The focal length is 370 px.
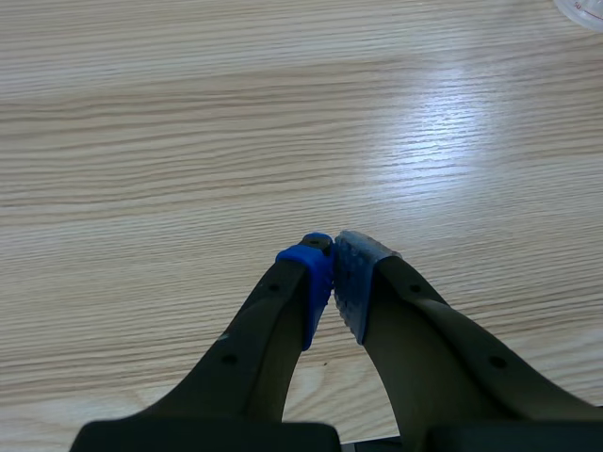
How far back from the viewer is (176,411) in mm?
63

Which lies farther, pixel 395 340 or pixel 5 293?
pixel 5 293

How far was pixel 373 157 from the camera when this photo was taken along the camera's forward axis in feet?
0.666

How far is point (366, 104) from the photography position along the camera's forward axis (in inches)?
8.31

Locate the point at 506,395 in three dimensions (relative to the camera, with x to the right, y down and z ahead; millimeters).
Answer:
(35, 28, 64)

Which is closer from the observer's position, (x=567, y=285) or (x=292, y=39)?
(x=567, y=285)

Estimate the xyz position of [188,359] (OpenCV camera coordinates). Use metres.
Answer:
(-0.056, 0.060, 0.177)

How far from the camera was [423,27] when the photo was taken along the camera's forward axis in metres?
0.224

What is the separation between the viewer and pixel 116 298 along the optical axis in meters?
0.185

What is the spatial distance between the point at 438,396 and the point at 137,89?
0.221 metres

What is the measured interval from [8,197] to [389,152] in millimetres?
210

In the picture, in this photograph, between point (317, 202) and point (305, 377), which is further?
point (317, 202)

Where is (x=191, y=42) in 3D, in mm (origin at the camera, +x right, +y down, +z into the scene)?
(-69, -116, 223)

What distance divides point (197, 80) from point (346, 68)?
3.46 inches

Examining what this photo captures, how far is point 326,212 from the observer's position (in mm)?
195

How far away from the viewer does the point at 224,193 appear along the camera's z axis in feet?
0.652

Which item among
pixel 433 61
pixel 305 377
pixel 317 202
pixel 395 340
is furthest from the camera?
pixel 433 61

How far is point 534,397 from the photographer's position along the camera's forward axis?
6.4 cm

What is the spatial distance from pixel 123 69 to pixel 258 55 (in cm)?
8.1

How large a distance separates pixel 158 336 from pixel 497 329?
165mm

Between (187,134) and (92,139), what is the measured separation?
0.054 metres

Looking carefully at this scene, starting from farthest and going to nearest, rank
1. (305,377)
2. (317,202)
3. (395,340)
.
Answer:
1. (317,202)
2. (305,377)
3. (395,340)

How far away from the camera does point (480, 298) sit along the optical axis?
0.183m
